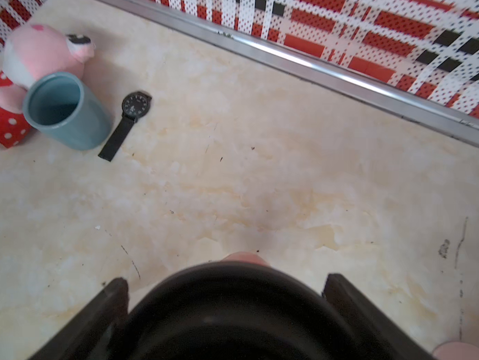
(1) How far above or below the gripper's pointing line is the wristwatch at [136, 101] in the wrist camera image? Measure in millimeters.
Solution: 11 millimetres up.
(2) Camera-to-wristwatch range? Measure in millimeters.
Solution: ~353 millimetres.
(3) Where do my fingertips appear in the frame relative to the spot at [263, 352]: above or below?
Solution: Above.
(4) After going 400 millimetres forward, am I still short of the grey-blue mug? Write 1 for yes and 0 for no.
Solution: 0
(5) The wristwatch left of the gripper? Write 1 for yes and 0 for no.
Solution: 1
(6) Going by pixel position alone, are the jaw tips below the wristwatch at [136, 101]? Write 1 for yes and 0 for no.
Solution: 1.
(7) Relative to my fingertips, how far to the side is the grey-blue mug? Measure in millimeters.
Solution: 182 millimetres to the left.
